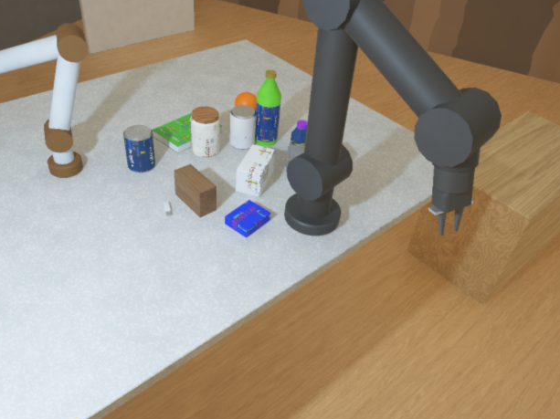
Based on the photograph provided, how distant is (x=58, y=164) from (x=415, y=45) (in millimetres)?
926

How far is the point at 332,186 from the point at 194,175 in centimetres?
34.6

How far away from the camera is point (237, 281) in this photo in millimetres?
1089

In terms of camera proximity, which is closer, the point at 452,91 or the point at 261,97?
the point at 452,91

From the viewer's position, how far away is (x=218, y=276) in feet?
3.599

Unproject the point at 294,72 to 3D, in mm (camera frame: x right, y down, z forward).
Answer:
(55, -518, 1895)

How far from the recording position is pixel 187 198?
49.08 inches

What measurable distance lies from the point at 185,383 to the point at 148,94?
984mm

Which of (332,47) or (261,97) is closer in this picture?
(332,47)

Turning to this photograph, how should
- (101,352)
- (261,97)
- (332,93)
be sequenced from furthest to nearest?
(261,97) > (332,93) > (101,352)

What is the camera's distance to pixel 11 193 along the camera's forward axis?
124.3 centimetres

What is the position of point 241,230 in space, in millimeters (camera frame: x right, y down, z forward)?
(-91, 50, 1191)

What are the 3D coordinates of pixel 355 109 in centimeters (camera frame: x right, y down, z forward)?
(26.0, -34.1, 171.6)

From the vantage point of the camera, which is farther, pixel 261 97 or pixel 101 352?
pixel 261 97

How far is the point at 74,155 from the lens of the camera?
1.326 metres

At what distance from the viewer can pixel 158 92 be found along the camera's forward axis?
5.545ft

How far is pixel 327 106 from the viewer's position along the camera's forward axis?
102.3cm

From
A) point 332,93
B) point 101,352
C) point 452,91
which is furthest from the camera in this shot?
point 332,93

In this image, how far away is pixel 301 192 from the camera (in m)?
1.163

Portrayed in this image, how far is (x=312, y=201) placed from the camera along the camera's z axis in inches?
46.60

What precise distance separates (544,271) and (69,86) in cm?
208.1

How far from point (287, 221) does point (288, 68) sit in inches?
34.78

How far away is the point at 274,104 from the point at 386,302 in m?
1.025
